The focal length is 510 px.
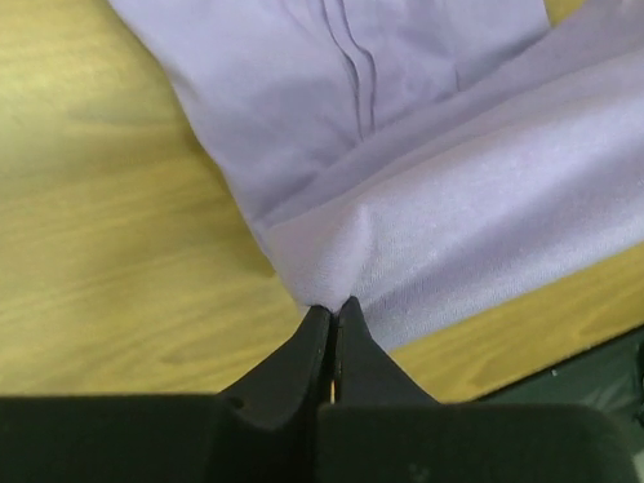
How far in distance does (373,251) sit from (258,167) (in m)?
0.144

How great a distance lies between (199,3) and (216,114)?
0.055 metres

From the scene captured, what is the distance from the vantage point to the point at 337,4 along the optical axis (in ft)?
0.913

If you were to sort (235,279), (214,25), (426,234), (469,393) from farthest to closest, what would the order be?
(469,393) > (235,279) > (214,25) > (426,234)

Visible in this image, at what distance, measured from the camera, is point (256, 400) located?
76 mm

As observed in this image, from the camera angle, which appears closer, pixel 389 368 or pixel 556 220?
pixel 389 368

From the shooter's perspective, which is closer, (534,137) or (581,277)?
(534,137)

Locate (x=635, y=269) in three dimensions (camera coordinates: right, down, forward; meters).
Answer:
(0.264, 0.023, 0.405)

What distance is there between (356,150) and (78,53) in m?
0.145

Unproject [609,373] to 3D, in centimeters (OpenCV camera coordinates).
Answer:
(25.0, 11.5, 41.9)

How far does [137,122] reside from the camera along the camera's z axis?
0.850 feet

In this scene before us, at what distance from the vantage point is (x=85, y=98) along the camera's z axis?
0.819 ft

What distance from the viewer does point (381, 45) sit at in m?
0.290

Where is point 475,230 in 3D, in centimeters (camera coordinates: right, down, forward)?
(4.7, -0.3, 15.2)

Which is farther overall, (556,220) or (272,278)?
(272,278)

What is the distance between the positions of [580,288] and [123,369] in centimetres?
33.3

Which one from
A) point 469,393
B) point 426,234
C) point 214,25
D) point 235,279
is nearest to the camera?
point 426,234

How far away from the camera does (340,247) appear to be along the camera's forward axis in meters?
0.143

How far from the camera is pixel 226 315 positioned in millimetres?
296

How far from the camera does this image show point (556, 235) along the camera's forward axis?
0.506ft

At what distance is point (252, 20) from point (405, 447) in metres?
0.269

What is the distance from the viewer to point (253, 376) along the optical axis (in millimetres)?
88

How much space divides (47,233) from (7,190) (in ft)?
0.085
